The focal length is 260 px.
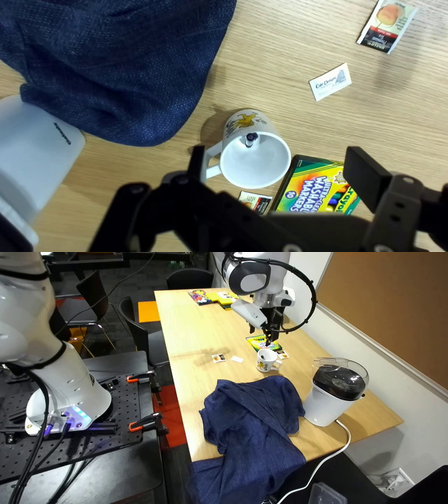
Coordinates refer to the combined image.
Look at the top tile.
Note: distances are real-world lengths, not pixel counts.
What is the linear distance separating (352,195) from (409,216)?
459 mm

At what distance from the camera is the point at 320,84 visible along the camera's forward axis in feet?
1.281

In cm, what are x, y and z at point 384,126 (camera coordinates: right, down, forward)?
(26.8, -0.2, 43.7)

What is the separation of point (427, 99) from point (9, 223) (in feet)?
1.853

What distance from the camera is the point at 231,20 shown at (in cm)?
34.1

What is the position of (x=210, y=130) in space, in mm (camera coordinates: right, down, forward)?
(-27, 6, 423)

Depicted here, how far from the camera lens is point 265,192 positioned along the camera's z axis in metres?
0.500

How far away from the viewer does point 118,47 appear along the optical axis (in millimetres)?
285

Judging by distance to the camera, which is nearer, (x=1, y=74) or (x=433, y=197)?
(x=433, y=197)

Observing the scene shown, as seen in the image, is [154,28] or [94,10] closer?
[94,10]

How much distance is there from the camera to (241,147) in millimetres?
407

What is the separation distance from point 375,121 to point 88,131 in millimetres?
445

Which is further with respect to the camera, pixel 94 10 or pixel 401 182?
pixel 94 10

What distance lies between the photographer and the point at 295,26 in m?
0.348

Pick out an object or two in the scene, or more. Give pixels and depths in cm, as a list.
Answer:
- white mug [257, 162]: 39.1 cm

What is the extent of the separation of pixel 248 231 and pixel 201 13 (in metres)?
0.291

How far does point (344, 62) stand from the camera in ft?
1.236

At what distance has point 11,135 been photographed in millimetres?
283
